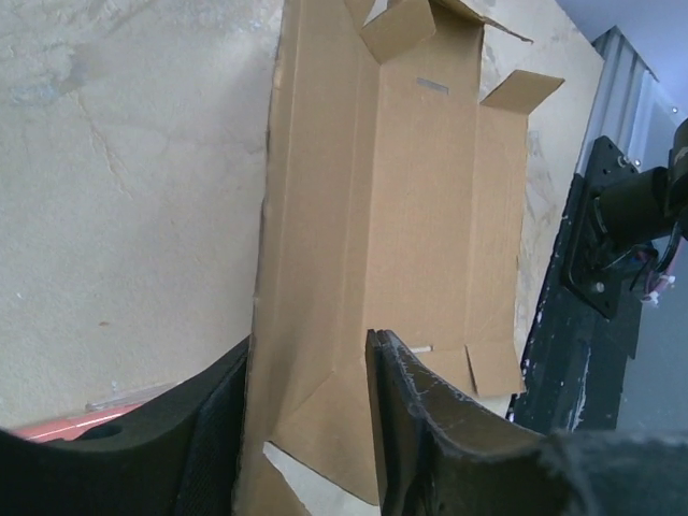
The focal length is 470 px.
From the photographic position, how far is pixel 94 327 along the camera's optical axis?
22.1cm

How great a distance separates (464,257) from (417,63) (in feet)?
0.449

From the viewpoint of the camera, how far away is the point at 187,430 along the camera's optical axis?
0.076 meters

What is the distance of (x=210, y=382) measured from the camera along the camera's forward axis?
0.337ft

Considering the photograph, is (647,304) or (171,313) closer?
(171,313)

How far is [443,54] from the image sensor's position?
32.1 centimetres

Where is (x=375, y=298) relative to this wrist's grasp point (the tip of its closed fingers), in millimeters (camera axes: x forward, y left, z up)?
(148, -27, -1)

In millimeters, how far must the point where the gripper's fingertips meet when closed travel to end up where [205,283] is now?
126

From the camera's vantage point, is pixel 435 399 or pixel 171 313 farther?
pixel 171 313

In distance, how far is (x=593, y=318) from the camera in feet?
1.361

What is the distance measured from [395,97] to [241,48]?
105 millimetres

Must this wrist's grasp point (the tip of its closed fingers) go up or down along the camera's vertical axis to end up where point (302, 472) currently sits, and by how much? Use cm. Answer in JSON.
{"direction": "down", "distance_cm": 9.3}

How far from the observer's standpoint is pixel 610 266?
1.413 ft

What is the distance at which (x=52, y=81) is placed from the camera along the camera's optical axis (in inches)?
9.38

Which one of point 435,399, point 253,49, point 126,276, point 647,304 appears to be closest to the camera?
point 435,399

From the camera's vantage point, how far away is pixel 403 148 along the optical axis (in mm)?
308

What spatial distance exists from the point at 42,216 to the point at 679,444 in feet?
0.837

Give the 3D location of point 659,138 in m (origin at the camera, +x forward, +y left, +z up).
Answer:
(0.577, -0.397, 0.151)

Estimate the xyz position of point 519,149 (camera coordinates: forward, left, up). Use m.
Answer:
(0.356, -0.135, 0.083)

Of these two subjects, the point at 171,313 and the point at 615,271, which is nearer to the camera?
the point at 171,313

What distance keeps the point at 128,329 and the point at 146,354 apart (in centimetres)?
1.5

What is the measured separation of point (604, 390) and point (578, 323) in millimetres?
61

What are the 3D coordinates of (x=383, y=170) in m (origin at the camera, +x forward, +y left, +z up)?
(0.301, -0.025, 0.057)

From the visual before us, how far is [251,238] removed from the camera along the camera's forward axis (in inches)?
10.80

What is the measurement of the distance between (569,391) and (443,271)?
0.528ft

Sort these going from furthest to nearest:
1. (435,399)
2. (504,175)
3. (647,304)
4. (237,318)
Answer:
(647,304) > (504,175) > (237,318) > (435,399)

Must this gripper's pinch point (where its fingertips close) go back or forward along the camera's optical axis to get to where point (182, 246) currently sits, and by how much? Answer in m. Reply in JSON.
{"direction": "forward", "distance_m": 0.103}
